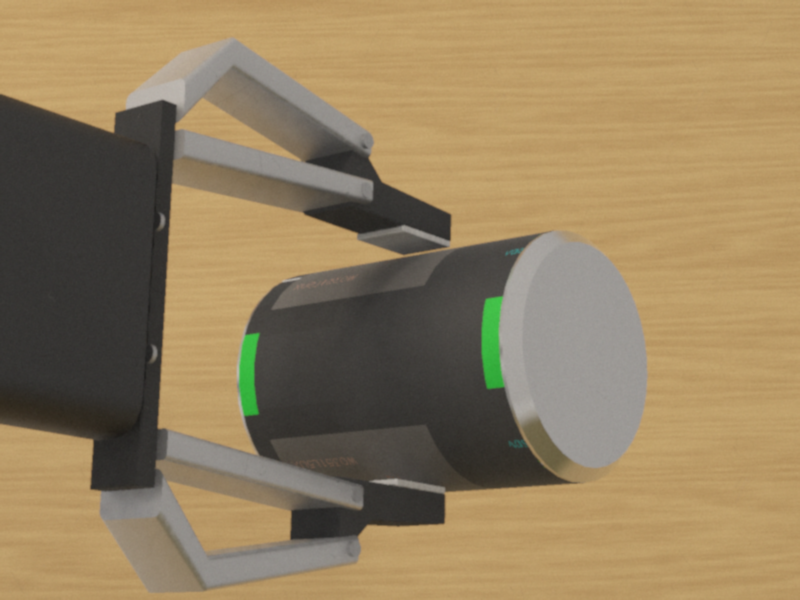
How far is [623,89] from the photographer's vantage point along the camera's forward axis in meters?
1.702

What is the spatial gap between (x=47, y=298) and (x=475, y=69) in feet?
4.380

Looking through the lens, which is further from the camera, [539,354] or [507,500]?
[507,500]

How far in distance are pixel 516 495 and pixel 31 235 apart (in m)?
1.185

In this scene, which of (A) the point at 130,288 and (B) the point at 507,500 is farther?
(B) the point at 507,500

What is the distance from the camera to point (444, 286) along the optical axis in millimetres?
499

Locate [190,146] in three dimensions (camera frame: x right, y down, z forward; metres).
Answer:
(-0.054, -0.040, 0.447)

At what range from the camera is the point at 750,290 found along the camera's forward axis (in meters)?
1.627

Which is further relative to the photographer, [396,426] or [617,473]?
[617,473]

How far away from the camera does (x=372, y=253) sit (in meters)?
1.640

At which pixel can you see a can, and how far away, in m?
(450, 367), 0.488 m

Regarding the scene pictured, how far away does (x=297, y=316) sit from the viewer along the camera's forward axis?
53.3cm

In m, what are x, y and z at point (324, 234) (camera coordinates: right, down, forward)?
(-0.072, -0.062, 1.647)

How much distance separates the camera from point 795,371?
1.598m

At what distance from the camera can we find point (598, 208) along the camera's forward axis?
165.7 centimetres

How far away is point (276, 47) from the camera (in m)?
1.718

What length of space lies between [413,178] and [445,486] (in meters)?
1.161

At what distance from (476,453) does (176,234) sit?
1.180 m
